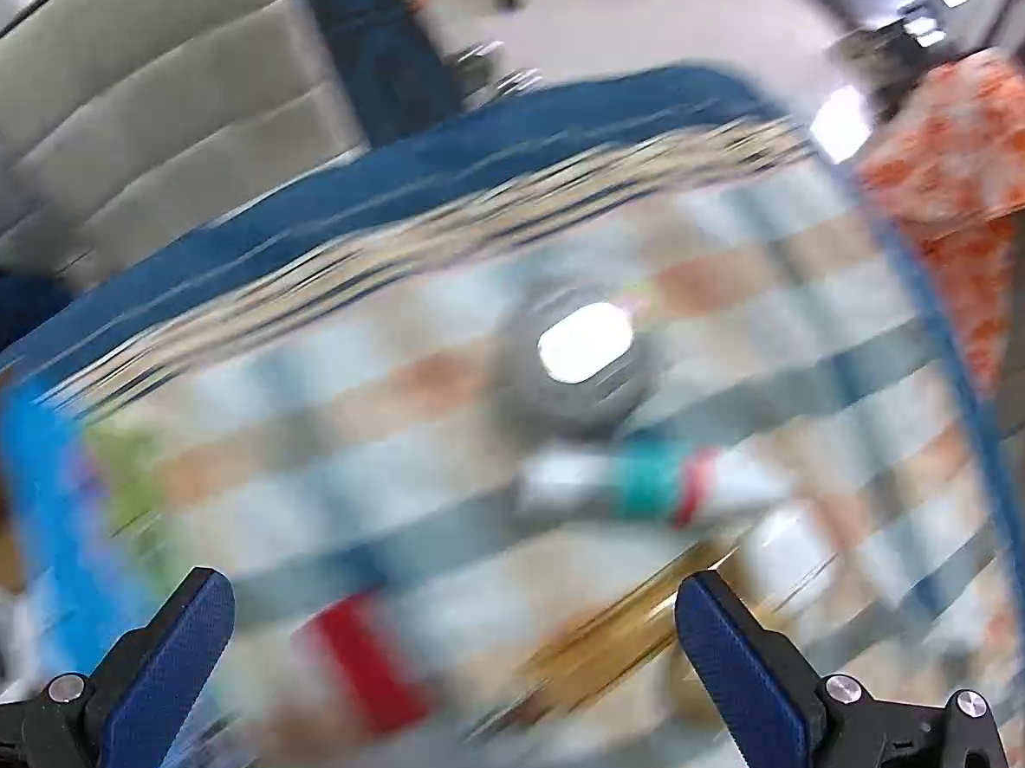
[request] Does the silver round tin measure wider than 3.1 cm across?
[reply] yes
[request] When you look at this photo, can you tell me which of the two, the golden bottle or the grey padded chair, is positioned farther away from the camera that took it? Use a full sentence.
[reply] Between the golden bottle and the grey padded chair, the more distant from the lens is the grey padded chair.
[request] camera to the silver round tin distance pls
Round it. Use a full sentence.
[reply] The distance from the camera to the silver round tin is 23 cm.
